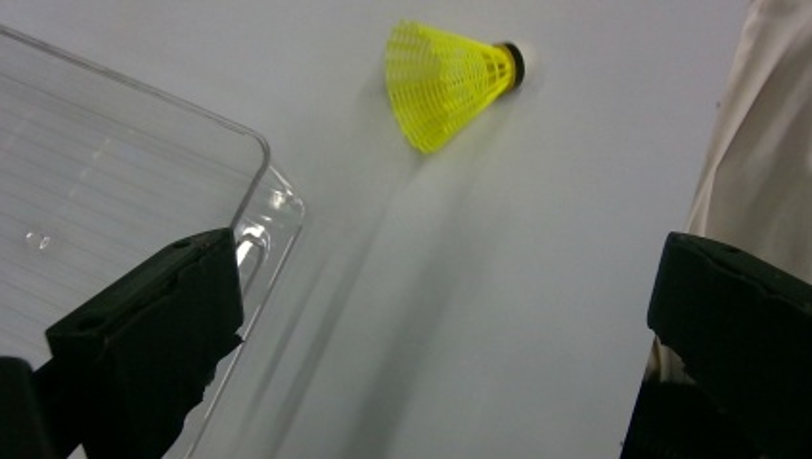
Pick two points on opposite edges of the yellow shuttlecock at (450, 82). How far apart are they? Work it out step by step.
Real size ~ 5.9 cm
Endpoints: (435, 151), (460, 37)
Size in the image = sqrt((460 - 435)**2 + (151 - 37)**2) = 117 px
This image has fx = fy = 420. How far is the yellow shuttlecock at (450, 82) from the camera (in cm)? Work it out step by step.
Depth = focal length * real size / size in the image = 420 * 5.9 / 117 = 21.2 cm
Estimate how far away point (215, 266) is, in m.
0.078
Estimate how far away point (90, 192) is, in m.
0.229
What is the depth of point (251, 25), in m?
0.254
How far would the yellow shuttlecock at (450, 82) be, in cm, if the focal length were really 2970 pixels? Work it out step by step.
Depth = focal length * real size / size in the image = 2970 * 5.9 / 117 = 149.8 cm
